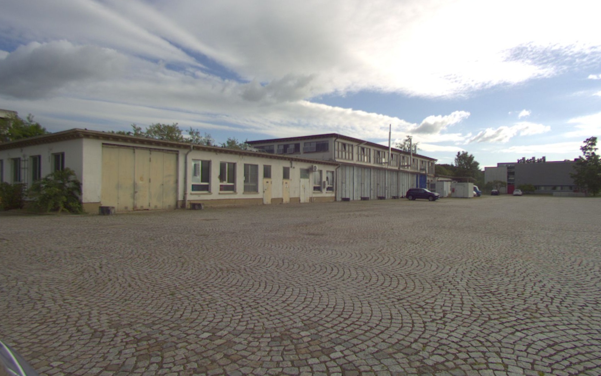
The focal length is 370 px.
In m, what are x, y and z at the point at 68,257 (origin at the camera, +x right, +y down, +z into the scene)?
(-4.71, 1.37, 7.76)

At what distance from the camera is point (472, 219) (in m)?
18.0

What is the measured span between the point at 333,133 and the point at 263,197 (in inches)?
519

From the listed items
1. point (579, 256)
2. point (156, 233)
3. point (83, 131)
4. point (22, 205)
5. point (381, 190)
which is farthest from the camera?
point (381, 190)

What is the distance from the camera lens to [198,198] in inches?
1010

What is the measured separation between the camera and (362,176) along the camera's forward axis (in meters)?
47.4

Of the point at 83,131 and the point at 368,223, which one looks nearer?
the point at 368,223

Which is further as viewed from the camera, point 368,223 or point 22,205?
point 22,205

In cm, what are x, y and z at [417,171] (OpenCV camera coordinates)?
(2059, -279, 6494)

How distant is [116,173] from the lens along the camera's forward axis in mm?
21178

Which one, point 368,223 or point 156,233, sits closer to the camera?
point 156,233

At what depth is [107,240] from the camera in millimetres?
10203

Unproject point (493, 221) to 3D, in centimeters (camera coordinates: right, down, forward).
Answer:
(884, 148, 1679)

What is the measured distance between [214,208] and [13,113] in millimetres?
70905

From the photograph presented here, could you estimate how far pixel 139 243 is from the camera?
951cm

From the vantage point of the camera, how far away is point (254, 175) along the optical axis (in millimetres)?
30228

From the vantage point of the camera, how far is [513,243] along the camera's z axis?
913 centimetres

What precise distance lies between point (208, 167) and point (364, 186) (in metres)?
26.1

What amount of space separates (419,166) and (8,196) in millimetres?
58906

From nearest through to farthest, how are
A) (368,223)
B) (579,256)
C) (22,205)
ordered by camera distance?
(579,256), (368,223), (22,205)

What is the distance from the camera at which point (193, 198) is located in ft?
82.8

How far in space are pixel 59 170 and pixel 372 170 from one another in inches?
1440

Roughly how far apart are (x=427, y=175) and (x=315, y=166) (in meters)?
40.1
